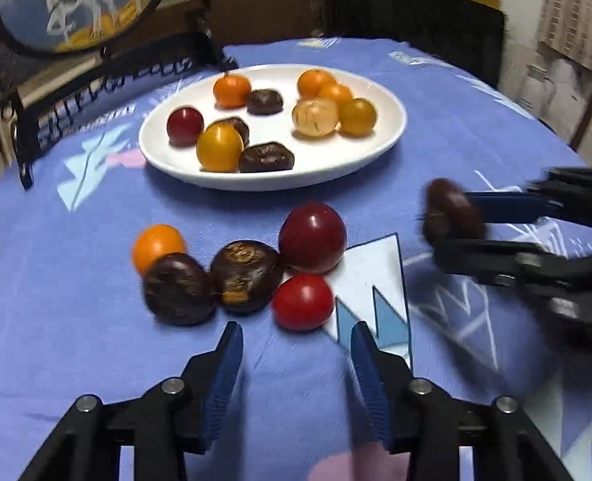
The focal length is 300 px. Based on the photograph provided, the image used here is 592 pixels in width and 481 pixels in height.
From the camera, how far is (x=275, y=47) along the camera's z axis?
54.6cm

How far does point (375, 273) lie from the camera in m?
0.177

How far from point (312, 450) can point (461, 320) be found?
109mm

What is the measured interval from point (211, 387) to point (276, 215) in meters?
0.144

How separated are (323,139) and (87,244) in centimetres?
22.7

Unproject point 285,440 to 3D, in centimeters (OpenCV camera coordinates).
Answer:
(-0.5, 9.1, 11.5)

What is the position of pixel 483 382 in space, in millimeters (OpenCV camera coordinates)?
(101, 75, 124)

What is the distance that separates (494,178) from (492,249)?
0.592 feet

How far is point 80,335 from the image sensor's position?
14.9 centimetres

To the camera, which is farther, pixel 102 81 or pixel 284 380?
pixel 102 81

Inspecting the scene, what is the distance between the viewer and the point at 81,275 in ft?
0.592

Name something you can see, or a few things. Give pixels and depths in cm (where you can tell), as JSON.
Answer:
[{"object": "small red fruit", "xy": [303, 302], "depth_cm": 14.0}, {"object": "blue tablecloth", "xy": [57, 277], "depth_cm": 17.9}, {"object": "white plate", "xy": [349, 156]}]

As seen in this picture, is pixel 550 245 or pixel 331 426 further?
pixel 550 245

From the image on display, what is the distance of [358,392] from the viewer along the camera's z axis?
129 mm

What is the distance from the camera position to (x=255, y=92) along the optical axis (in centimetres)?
29.4

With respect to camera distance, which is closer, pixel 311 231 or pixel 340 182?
pixel 311 231

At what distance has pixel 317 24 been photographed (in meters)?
0.984

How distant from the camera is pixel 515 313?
0.488 ft
